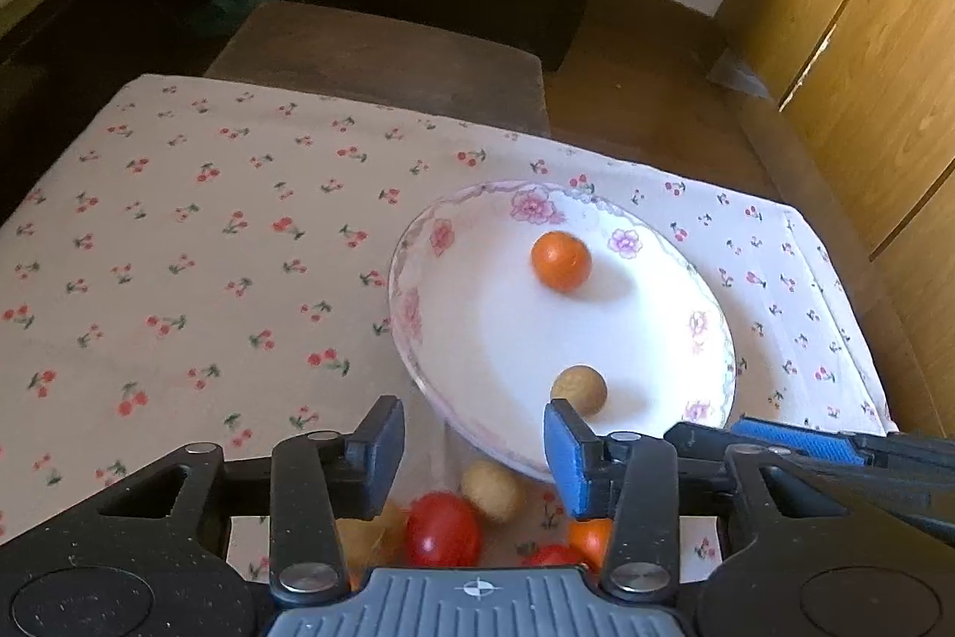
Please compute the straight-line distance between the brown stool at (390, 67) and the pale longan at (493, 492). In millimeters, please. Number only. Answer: 342
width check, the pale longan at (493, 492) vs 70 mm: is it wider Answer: nope
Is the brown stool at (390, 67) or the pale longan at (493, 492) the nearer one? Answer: pale longan
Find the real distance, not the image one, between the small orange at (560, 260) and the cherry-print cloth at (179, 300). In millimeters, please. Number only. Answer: 193
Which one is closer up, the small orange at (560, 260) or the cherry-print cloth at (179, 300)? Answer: cherry-print cloth
